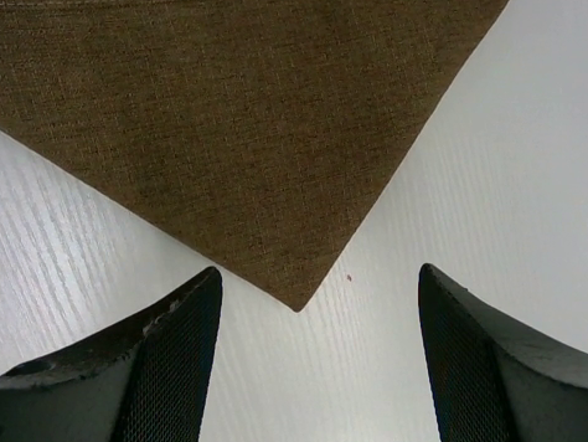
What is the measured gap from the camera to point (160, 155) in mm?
211

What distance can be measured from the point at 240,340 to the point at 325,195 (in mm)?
83

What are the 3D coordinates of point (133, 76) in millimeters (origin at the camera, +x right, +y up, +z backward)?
(-67, 60, -204)

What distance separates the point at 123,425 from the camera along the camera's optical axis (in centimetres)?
8.2

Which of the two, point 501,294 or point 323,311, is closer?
point 323,311

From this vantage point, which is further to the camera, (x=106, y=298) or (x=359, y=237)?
(x=359, y=237)

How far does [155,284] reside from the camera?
8.93 inches

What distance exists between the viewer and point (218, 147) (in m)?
0.219

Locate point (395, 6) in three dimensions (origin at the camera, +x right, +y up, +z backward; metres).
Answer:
(0.049, 0.103, -0.230)

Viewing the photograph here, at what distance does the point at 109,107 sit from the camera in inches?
7.98

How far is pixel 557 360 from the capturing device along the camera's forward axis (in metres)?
0.077

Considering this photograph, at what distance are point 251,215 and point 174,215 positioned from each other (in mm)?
34

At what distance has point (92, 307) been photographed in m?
0.221

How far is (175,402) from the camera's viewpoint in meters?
0.108

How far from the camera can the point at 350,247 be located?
0.828ft

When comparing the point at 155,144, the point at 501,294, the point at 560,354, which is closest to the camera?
the point at 560,354

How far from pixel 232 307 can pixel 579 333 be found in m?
0.230

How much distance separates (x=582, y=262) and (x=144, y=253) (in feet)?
0.860

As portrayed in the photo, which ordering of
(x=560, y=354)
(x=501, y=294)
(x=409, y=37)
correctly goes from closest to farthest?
(x=560, y=354) → (x=409, y=37) → (x=501, y=294)

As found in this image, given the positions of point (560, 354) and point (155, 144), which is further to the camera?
point (155, 144)

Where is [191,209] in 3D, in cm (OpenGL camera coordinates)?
(-4.5, 0.5, -21.9)

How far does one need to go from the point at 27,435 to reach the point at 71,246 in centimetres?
17.1

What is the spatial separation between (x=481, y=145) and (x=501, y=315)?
182 mm
